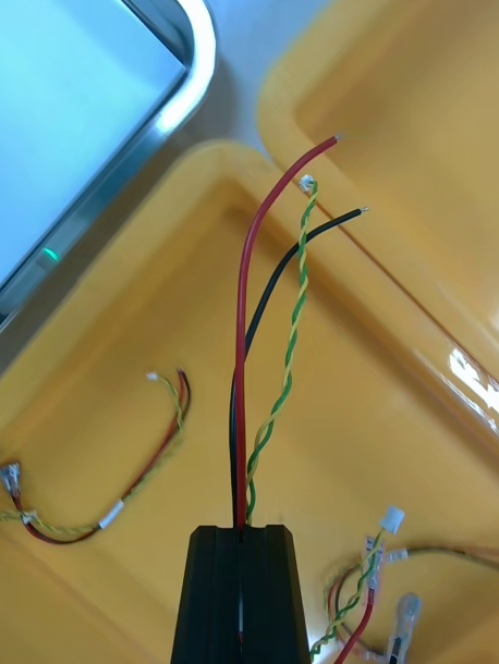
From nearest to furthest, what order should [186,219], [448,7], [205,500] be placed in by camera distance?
1. [186,219]
2. [448,7]
3. [205,500]

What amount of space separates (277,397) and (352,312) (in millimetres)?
67

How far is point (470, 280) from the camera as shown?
0.787 ft

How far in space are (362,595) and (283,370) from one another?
16.1 cm

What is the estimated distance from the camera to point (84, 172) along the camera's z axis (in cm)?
24.0

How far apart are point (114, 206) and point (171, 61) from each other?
0.082m

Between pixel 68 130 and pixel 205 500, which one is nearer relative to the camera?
pixel 68 130

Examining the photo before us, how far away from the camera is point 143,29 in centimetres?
22.4

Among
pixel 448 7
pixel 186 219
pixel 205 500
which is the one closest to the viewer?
pixel 186 219

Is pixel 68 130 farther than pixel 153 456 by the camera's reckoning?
No

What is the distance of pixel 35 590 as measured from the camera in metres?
0.290

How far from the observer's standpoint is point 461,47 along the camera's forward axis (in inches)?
8.59

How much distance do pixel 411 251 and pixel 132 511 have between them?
23.1cm

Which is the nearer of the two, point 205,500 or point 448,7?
point 448,7

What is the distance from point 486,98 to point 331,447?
0.210 m

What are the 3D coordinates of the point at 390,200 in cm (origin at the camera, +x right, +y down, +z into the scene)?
(7.7, -7.2, 23.5)

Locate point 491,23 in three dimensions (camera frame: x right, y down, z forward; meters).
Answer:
(0.122, -0.156, 0.215)

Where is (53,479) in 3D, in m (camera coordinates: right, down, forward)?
(-0.128, 0.097, 0.278)

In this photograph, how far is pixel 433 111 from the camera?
22.5cm

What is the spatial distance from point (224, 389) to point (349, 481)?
0.096 metres

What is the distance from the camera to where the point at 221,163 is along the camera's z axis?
0.571ft

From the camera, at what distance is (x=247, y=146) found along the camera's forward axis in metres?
0.172

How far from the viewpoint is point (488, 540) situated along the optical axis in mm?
269
